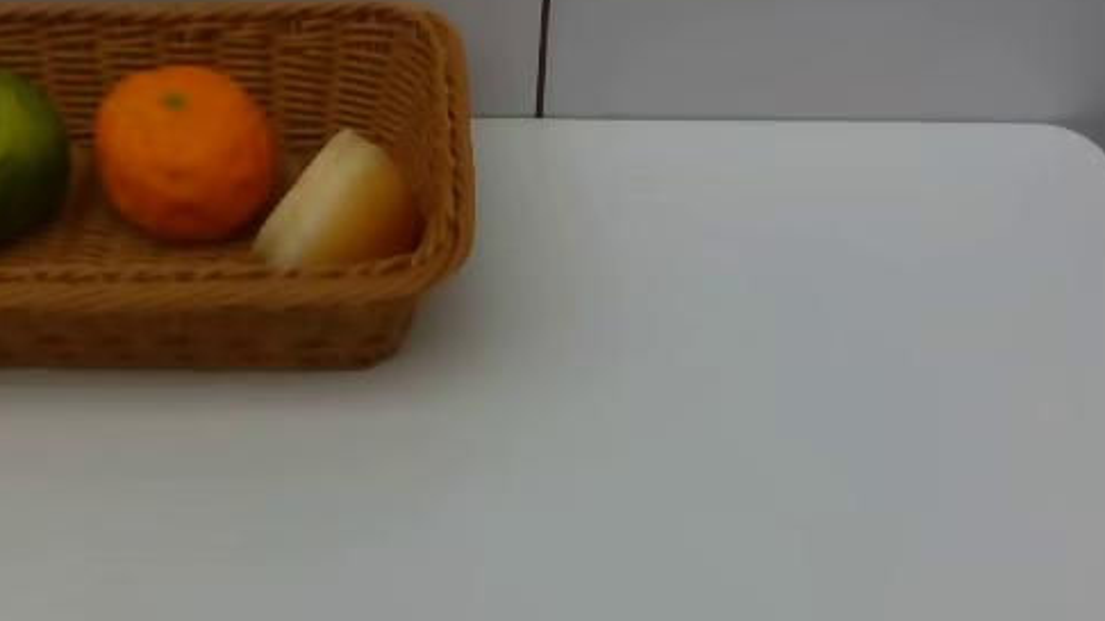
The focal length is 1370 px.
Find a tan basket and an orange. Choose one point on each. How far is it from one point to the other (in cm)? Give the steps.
Tan basket: pixel (92, 294), depth ≈ 47.5 cm
Orange: pixel (183, 139), depth ≈ 54.4 cm
Offset in the image plane ≈ 7.3 cm
Depth offset = 54.4 − 47.5 = 6.9 cm
Total distance = √(offset in the image plane² + depth offset²) = √(7.3² + 6.9²) = 10.0 cm
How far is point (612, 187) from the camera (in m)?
0.642
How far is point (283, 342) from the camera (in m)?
0.523
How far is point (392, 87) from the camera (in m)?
0.618
